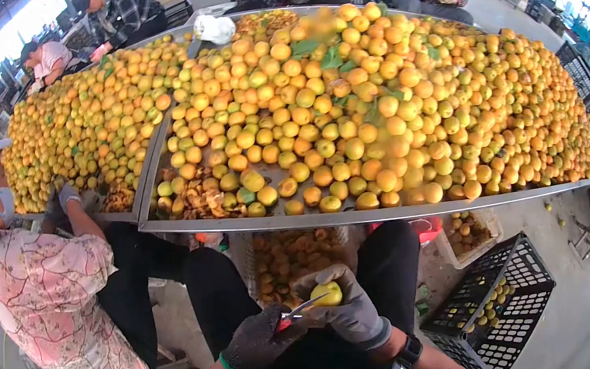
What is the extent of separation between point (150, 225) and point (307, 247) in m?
0.512

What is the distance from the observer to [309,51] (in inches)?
21.76

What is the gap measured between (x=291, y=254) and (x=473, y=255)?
2.377 feet

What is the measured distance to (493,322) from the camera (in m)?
0.699

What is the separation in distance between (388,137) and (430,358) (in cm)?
47.8

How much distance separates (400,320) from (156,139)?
0.773 metres

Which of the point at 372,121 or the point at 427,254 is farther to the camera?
the point at 427,254

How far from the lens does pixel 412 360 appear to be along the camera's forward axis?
265 mm

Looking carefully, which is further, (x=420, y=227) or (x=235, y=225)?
(x=420, y=227)

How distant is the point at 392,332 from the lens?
0.294 m

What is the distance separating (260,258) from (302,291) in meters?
0.537

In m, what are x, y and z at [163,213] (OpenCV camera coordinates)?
(-0.343, 0.075, 0.563)

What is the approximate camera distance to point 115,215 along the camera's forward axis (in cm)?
50.5

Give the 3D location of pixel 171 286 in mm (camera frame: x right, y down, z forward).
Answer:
(-530, 430, 875)

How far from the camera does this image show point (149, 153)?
602 mm

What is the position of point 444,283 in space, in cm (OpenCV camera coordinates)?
(60.7, 40.9, 79.9)

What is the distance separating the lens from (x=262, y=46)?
60.3cm

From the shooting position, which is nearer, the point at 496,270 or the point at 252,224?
the point at 252,224

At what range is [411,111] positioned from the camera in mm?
483

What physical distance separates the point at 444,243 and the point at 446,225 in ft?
0.532

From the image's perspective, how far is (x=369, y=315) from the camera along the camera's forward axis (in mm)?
294
